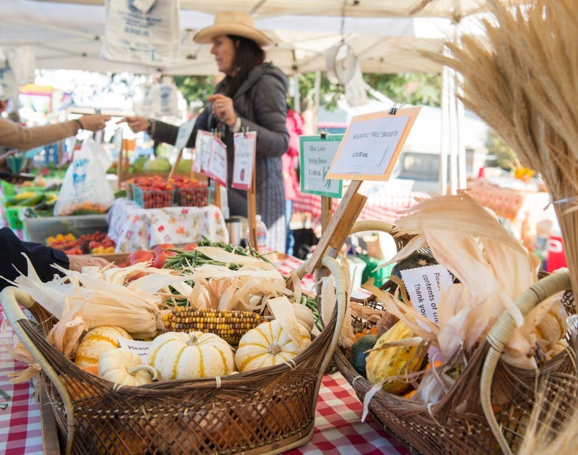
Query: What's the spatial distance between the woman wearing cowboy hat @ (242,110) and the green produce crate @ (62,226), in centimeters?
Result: 97 cm
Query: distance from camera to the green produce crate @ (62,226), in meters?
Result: 3.42 m
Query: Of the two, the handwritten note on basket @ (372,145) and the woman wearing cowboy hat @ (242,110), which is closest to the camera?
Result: the handwritten note on basket
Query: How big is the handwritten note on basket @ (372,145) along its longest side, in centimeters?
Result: 22 cm
